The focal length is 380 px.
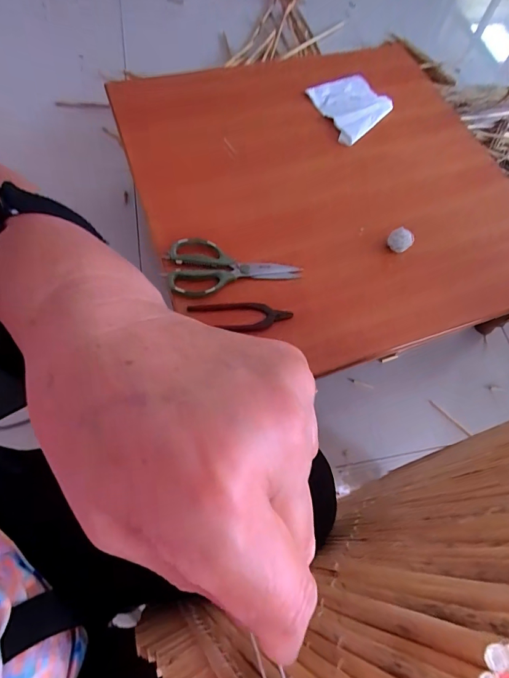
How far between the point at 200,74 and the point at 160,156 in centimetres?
16.6

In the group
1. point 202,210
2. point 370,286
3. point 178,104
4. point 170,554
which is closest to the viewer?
point 170,554

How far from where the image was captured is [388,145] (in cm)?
72.4

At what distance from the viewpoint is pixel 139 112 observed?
0.653 m

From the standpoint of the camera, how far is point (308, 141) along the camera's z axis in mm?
708

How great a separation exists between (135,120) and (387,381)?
0.681 metres

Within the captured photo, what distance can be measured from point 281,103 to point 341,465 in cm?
68.4

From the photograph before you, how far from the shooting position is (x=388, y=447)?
2.618ft

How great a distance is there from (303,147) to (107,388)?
0.724 meters

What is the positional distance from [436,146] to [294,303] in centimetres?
43.0

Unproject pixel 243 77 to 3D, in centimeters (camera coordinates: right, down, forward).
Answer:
(-1.9, -47.3, 68.7)

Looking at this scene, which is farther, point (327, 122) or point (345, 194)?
point (327, 122)

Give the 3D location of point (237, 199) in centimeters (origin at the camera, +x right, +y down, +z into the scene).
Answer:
(-3.2, -26.0, 70.9)

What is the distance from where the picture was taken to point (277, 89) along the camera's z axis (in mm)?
705

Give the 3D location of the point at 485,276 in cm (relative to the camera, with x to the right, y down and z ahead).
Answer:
(38.5, -10.4, 63.5)

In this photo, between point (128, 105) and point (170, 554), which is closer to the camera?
point (170, 554)

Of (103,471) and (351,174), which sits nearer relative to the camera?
(103,471)

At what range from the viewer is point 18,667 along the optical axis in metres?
0.256

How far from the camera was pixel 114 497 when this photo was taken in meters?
0.094

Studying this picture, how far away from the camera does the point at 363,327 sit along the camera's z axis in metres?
0.571

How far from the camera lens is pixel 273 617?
0.091 meters

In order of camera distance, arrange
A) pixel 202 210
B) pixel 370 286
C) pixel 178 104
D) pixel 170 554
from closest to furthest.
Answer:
pixel 170 554 → pixel 370 286 → pixel 178 104 → pixel 202 210

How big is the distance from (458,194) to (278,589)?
2.503 feet
